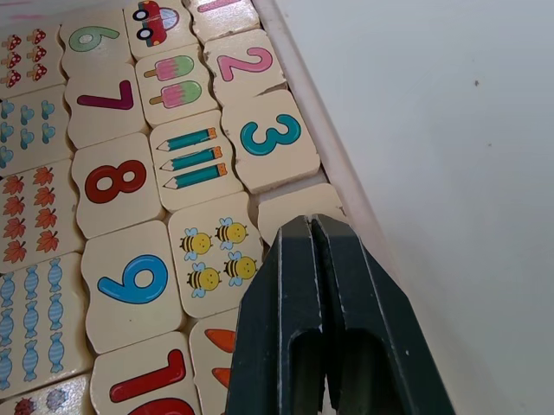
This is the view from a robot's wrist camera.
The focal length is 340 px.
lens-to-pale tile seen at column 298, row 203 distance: 10.9 centimeters
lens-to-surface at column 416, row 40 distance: 13.6 centimeters
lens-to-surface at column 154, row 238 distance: 10.7 centimeters
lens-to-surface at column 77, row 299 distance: 10.1 centimeters
